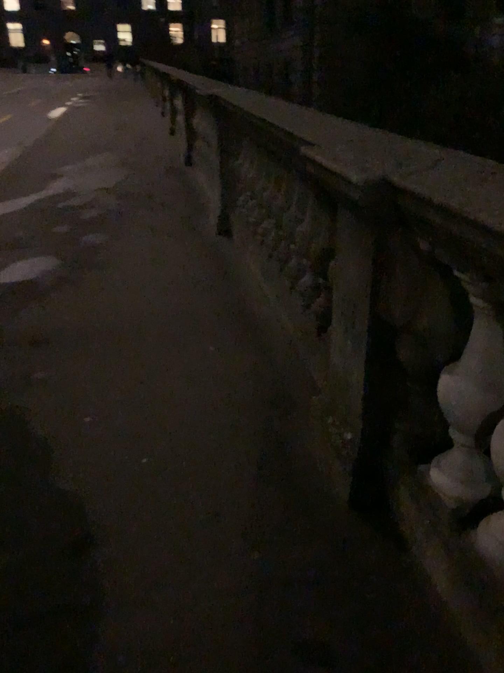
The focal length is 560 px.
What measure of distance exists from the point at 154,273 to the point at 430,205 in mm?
2929

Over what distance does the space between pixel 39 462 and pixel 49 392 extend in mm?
531

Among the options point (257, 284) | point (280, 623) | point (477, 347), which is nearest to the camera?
point (477, 347)

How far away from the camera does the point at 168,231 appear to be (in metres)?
4.93

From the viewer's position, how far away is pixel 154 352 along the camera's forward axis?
2.89 meters

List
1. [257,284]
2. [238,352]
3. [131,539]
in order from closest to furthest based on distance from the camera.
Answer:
[131,539] → [238,352] → [257,284]

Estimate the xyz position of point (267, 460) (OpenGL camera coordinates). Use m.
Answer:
(0.06, -0.49, -2.09)

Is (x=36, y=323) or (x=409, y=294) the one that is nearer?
(x=409, y=294)

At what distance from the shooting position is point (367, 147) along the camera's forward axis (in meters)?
1.87

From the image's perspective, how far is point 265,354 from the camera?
282cm

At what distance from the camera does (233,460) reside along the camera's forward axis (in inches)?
82.6

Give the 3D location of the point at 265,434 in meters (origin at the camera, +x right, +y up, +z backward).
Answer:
(0.06, -0.42, -2.23)

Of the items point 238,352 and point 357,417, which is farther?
point 238,352

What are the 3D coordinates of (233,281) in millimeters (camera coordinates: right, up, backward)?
(-115, 318, -3715)

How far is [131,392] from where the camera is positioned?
2549 mm

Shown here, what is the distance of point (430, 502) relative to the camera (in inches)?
61.9

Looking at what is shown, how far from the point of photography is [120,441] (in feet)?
7.25

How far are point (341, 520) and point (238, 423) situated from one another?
0.65 m

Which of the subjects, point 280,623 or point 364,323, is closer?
point 280,623

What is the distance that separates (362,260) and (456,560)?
835 mm

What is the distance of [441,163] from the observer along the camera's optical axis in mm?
1520

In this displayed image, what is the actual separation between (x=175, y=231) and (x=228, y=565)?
144 inches

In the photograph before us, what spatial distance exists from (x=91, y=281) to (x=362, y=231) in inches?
106
